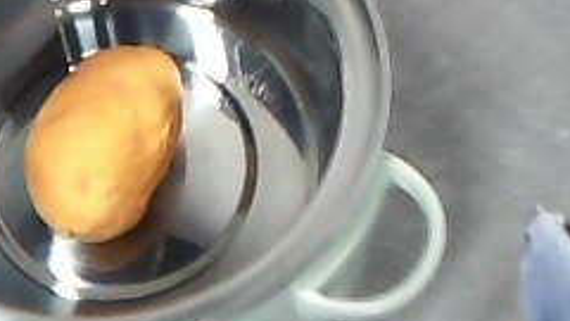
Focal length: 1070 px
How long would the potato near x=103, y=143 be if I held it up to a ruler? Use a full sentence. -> The overall length of the potato near x=103, y=143 works out to 93 millimeters.
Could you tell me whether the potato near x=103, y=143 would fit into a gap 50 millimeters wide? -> No.
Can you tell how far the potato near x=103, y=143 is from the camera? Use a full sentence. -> The camera is separated from the potato near x=103, y=143 by 460 millimeters.
